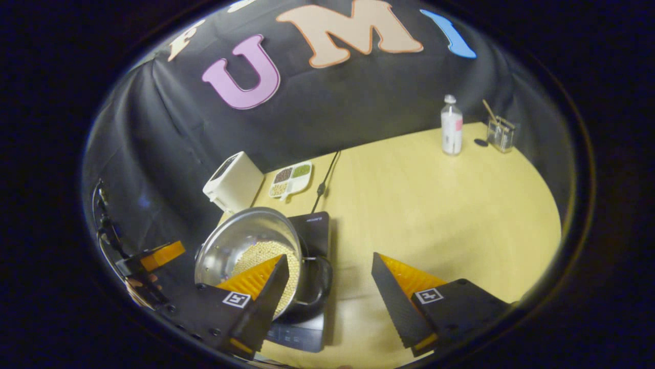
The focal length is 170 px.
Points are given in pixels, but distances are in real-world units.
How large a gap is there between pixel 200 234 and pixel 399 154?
89.2cm

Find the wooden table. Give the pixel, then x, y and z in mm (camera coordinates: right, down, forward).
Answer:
(435, 216), at (189, 55, 241)

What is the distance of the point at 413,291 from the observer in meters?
0.073

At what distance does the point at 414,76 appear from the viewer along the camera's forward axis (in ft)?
1.023

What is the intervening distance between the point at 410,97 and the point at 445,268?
0.480 m

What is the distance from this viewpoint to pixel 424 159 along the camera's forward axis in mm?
349

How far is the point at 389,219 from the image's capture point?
0.922ft

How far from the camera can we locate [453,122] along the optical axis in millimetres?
258

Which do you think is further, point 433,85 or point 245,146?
point 245,146

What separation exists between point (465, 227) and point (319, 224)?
0.257m

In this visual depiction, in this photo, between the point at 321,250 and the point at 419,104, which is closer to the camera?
the point at 321,250

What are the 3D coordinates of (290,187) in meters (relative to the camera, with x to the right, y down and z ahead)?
(-0.104, -0.002, 0.451)

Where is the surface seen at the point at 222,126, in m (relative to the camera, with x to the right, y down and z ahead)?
(-0.340, -0.226, 0.413)

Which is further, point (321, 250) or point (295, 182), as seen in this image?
point (295, 182)

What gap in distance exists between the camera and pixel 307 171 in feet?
1.542

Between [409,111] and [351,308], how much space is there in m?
0.554

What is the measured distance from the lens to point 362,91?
0.371 metres

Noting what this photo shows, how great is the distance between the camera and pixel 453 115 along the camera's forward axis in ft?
0.798
